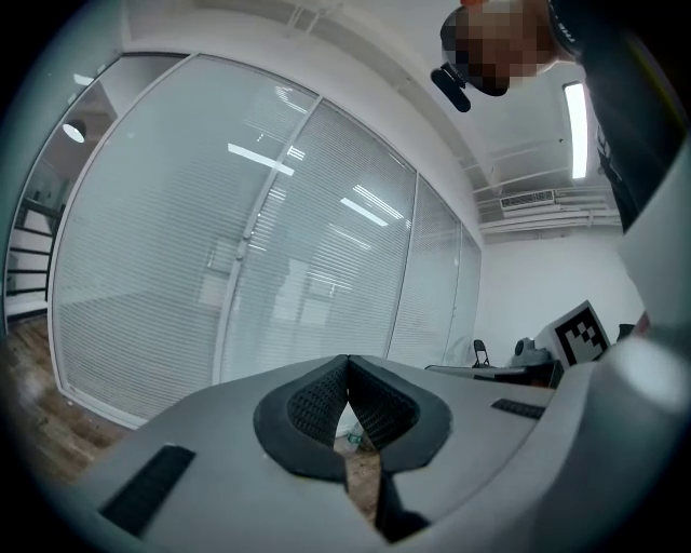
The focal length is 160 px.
**Question:** 5 m — is the surface at column 472, row 328 closer than that to the camera?
**Answer:** yep

**Question:** Please report the distance between the lens and the surface at column 303, row 355. Use m. No need to be exact.
**Answer:** About 0.83 m.

**Question:** How far from the camera would you say the surface at column 456, row 319 is? Use m. No need to be exact.
**Answer:** Maybe 1.85 m.

**Question:** How much distance lies between the surface at column 220, row 187 and the surface at column 384, row 328, point to point? Use m. No need to be exact.
**Answer:** Just about 1.30 m.

**Question:** Range to the surface at column 374, row 135? Use m. No need to be exact.
**Answer:** 1.11 m, roughly.

**Question:** Tell me the distance from the camera to the surface at column 220, row 187. Use m. No need to be exact.
**Answer:** 0.59 m from the camera.

